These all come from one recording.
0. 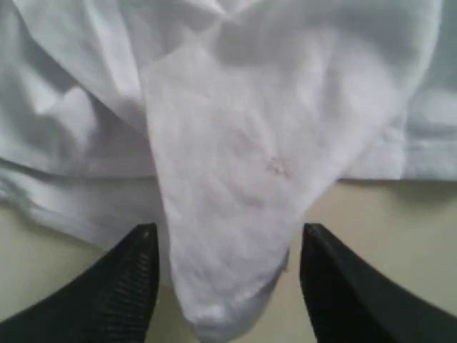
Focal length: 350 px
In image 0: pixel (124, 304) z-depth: 0.090 metres
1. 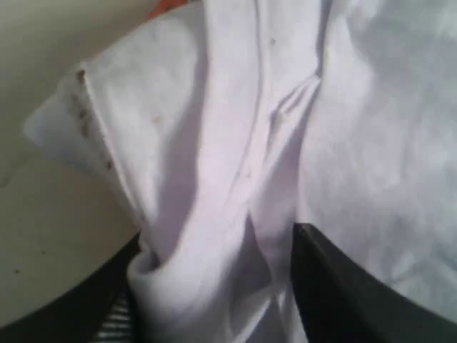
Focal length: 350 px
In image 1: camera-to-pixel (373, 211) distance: 0.147 metres
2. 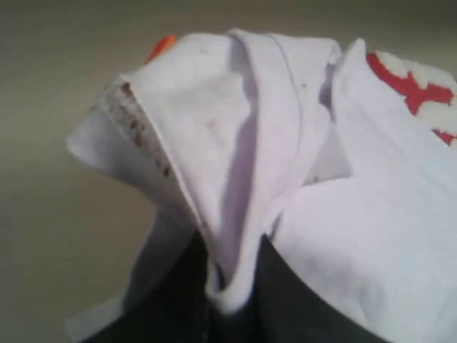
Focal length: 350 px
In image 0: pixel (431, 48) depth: 0.148 metres
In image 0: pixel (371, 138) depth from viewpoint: 0.145 metres
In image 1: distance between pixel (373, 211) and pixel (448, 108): 0.056 metres
